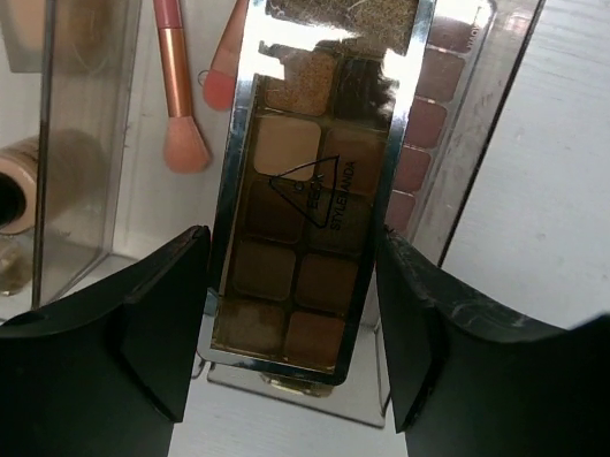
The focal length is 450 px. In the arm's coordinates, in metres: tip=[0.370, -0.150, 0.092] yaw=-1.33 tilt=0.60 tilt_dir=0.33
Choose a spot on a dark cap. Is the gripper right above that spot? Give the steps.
Dark cap: pixel (1, 189)
Going straight down, the gripper lands at: (292, 237)
Error right in the picture ≈ -0.119 m
Error up in the picture ≈ 0.007 m
Picture right, in the arm's axes = (cos(yaw), sin(yaw)) = (cos(-1.33), sin(-1.33)) = (0.238, -0.971)
Picture up, in the arm's axes = (-sin(yaw), cos(yaw)) = (0.971, 0.238)
Move = error right * picture right + error up * picture up = -0.119 * (0.238, -0.971) + 0.007 * (0.971, 0.238) = (-0.022, 0.117) m
Target = tip + move = (0.370, -0.150) + (-0.022, 0.117) = (0.348, -0.033) m
Distance to move = sqrt((-0.022)^2 + 0.117^2) = 0.119 m
Lined up (within 0.02 m)? 0.119 >= 0.02, so no
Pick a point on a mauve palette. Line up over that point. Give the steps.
Mauve palette: pixel (431, 123)
Going straight down, the gripper lands at: (292, 237)
Error right in the picture ≈ 0.057 m
Error up in the picture ≈ 0.026 m
Picture right, in the arm's axes = (cos(yaw), sin(yaw)) = (cos(-1.33), sin(-1.33)) = (0.238, -0.971)
Picture up, in the arm's axes = (-sin(yaw), cos(yaw)) = (0.971, 0.238)
Move = error right * picture right + error up * picture up = 0.057 * (0.238, -0.971) + 0.026 * (0.971, 0.238) = (0.039, -0.049) m
Target = tip + move = (0.370, -0.150) + (0.039, -0.049) = (0.409, -0.199) m
Distance to move = sqrt(0.039^2 + (-0.049)^2) = 0.063 m
Lined up before moving (within 0.02 m)? 0.063 >= 0.02, so no
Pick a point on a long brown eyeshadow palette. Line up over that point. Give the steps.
Long brown eyeshadow palette: pixel (312, 158)
Going straight down, the gripper lands at: (292, 237)
Error right in the picture ≈ 0.006 m
Error up in the picture ≈ 0.026 m
Picture right, in the arm's axes = (cos(yaw), sin(yaw)) = (cos(-1.33), sin(-1.33)) = (0.238, -0.971)
Picture up, in the arm's axes = (-sin(yaw), cos(yaw)) = (0.971, 0.238)
Move = error right * picture right + error up * picture up = 0.006 * (0.238, -0.971) + 0.026 * (0.971, 0.238) = (0.027, 0.000) m
Target = tip + move = (0.370, -0.150) + (0.027, 0.000) = (0.397, -0.150) m
Distance to move = sqrt(0.027^2 + 0.000^2) = 0.027 m
Lined up before moving (within 0.02 m)? 0.027 >= 0.02, so no
